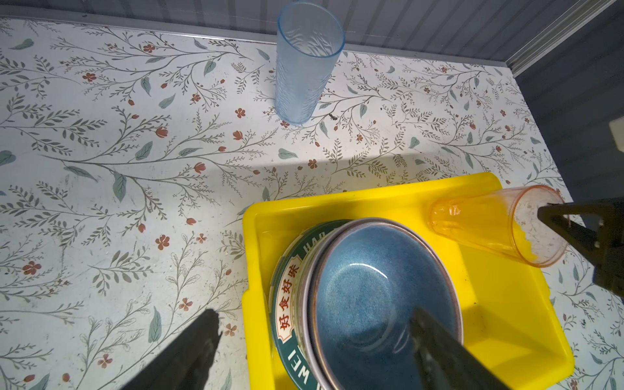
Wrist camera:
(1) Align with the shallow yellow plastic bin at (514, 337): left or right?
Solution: right
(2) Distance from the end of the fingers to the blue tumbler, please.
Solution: roughly 331 millimetres
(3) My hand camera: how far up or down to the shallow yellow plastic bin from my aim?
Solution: down by 223 millimetres
